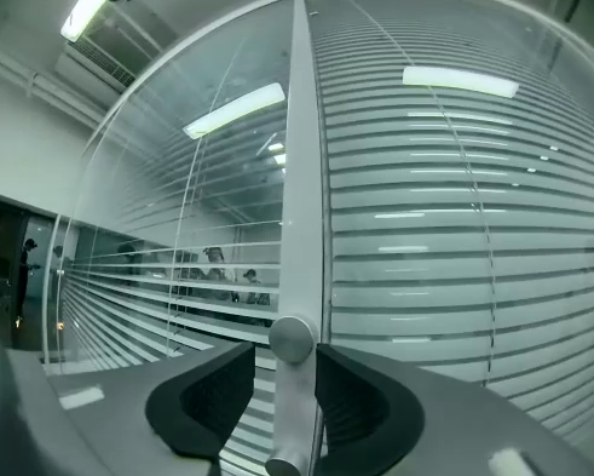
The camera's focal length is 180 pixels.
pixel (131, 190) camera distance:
12.8 inches.
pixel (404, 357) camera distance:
4.6 inches.
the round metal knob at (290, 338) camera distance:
4.1 inches.
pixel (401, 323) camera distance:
4.9 inches.
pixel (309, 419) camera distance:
3.7 inches.
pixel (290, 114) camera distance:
7.0 inches.
